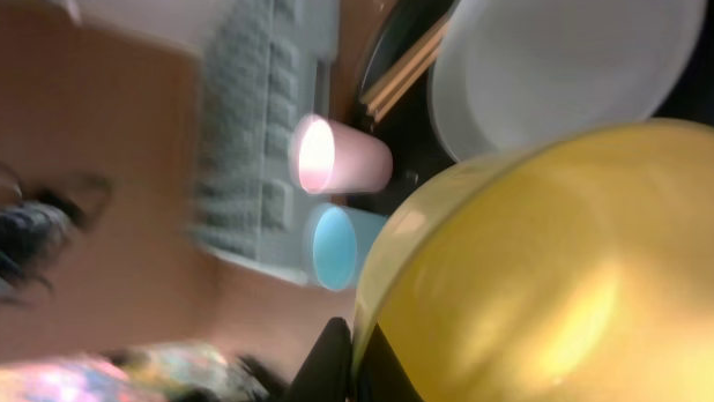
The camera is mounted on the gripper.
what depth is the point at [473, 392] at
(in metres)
0.136 metres.
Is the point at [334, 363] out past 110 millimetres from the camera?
Nope.
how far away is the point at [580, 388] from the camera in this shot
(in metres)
0.134 metres.
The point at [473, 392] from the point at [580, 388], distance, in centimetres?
3.8 centimetres.
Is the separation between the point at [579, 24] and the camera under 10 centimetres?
Nope.
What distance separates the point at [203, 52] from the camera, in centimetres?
88.8 centimetres.
